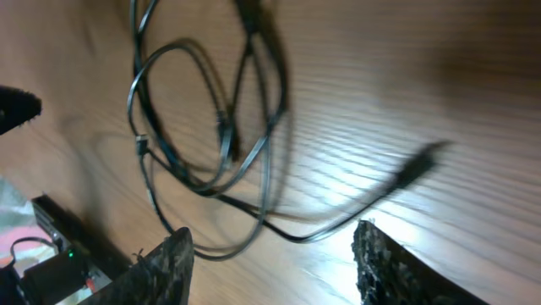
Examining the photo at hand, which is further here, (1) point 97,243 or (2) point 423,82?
(1) point 97,243

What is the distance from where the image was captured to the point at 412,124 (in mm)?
140

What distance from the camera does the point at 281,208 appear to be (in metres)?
0.203

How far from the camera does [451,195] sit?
13.8 centimetres

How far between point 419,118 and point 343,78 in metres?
0.044

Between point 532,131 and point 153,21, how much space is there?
0.255 metres

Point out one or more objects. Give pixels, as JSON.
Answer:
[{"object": "black strand", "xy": [272, 101]}]

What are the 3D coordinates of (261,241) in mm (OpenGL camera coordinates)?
(-5, -73, -224)

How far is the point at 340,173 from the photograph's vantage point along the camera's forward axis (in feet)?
0.555

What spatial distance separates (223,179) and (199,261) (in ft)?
0.365

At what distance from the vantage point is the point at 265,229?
0.218m

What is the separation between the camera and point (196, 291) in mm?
303

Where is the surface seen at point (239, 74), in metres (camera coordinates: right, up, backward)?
(-0.020, 0.053, -0.191)

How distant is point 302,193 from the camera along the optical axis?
0.189m

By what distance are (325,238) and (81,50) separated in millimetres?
323

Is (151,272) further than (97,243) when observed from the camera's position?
No

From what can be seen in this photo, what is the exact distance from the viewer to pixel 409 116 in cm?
13.9

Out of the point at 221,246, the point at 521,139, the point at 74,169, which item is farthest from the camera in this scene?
the point at 74,169
